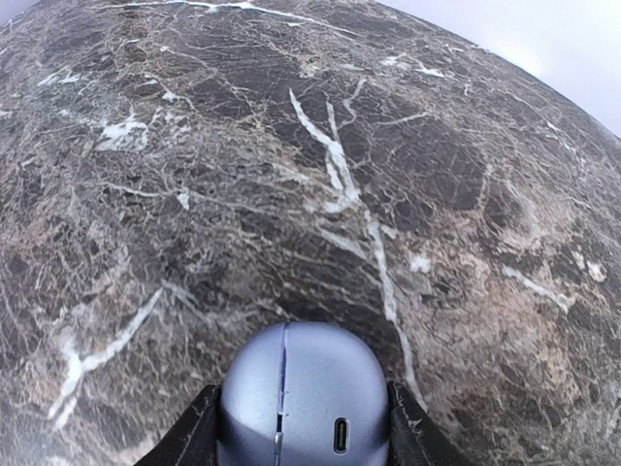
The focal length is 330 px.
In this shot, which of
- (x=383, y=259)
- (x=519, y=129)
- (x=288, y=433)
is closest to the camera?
(x=288, y=433)

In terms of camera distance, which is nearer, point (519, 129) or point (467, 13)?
point (519, 129)

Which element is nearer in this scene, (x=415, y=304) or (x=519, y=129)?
(x=415, y=304)

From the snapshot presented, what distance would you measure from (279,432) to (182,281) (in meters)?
0.07

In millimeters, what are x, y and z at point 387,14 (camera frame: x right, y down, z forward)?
(73, -187, 234)

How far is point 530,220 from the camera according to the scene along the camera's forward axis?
0.14 m

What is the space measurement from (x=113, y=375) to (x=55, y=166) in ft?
0.38

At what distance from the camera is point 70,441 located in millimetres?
84

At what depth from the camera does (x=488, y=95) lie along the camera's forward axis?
186mm

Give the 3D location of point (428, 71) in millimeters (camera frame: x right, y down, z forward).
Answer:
(84, -108, 192)

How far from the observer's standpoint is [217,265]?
12.1cm

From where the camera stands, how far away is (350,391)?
78 mm

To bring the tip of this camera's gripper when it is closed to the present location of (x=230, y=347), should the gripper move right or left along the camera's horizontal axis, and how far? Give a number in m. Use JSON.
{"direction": "left", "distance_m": 0.024}

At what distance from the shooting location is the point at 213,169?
0.467 feet

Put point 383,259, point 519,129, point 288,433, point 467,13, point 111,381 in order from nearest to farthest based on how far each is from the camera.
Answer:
1. point 288,433
2. point 111,381
3. point 383,259
4. point 519,129
5. point 467,13

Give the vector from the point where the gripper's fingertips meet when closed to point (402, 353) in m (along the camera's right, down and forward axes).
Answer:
(0.035, -0.010, 0.015)

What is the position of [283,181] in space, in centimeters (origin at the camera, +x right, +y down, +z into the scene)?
(-0.7, -2.2, 14.1)

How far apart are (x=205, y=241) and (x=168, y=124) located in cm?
7.3

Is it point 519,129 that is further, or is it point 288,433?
point 519,129

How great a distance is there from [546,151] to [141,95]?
24.9 centimetres

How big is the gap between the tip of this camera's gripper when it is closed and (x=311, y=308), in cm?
3.4

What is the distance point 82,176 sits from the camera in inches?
5.45

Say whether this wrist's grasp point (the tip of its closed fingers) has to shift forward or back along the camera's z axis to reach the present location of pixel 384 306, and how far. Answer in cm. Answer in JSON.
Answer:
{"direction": "forward", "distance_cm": 2.3}

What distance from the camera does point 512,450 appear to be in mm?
89

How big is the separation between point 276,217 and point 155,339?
0.07m

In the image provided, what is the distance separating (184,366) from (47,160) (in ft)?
0.45

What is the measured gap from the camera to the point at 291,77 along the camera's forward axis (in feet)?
0.58
